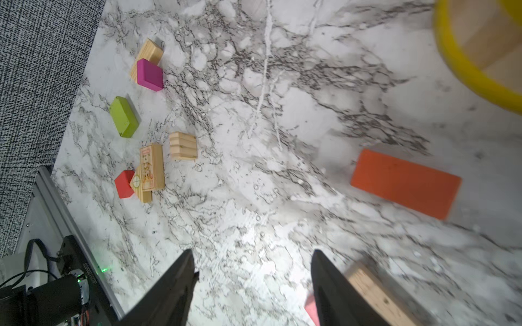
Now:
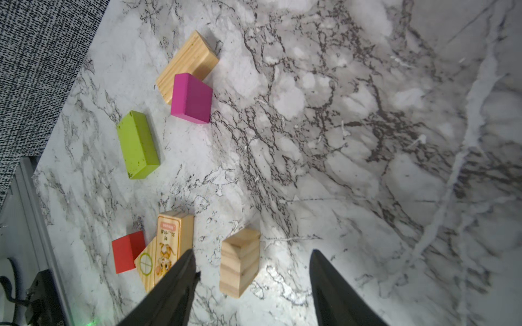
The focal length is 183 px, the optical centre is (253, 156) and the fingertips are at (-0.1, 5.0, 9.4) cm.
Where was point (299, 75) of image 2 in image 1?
[202, 46]
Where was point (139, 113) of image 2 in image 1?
[122, 97]
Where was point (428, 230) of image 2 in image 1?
[260, 98]
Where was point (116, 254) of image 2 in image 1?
[118, 186]
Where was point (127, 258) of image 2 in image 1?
[125, 185]
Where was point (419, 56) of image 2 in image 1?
[246, 22]
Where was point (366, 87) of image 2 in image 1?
[229, 43]
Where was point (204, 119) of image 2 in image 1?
[159, 85]
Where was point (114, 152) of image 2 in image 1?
[109, 130]
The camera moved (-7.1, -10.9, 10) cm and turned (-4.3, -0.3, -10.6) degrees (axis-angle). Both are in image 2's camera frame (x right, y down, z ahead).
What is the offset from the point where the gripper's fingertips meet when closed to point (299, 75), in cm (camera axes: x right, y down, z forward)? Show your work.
Match in image 1: (202, 46)
Lens distortion: small
With the camera's turn undone = (202, 46) rotated by (4.3, 0.3, 10.6) degrees = (224, 19)
Parallax in x = 224 − 299 = -75 px
Pixels from centre = 224 − 253 = -29 px
Depth = (focal length × move right − pixels from centre × move ahead) ÷ parallax = (183 × (-7.1) − (-29) × 10) ÷ (-75) = (-1299.3 − (-290)) ÷ (-75) = -1009.3 ÷ (-75) = 13.5 cm
Right of the camera ≈ 3.4 cm
Down from the camera ≈ -5.6 cm
From the fingertips = (right, down, depth) − fingertips = (3.4, -5.6, 13.5) − (-0.1, 5.0, 9.4) = (3.5, -10.6, 4.1) cm
If I closed now, would that point be between the fingertips? no
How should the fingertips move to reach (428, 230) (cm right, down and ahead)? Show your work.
Match in image 1: (260, 98)
Lens distortion: small
With the camera's turn undone = (260, 98) rotated by (4.3, 0.3, 10.6) degrees = (273, 85)
Parallax in x = 273 − 428 = -155 px
Pixels from centre = 273 − 253 = 20 px
Depth = (focal length × move right − pixels from centre × move ahead) ÷ parallax = (183 × (-7.1) − 20 × 10) ÷ (-155) = (-1299.3 − 200) ÷ (-155) = -1499.3 ÷ (-155) = 9.7 cm
Right of the camera ≈ 9.3 cm
Down from the camera ≈ 3.7 cm
From the fingertips = (right, down, depth) − fingertips = (9.3, 3.7, 9.7) − (-0.1, 5.0, 9.4) = (9.4, -1.3, 0.3) cm
If I closed now, would that point be between the fingertips? no
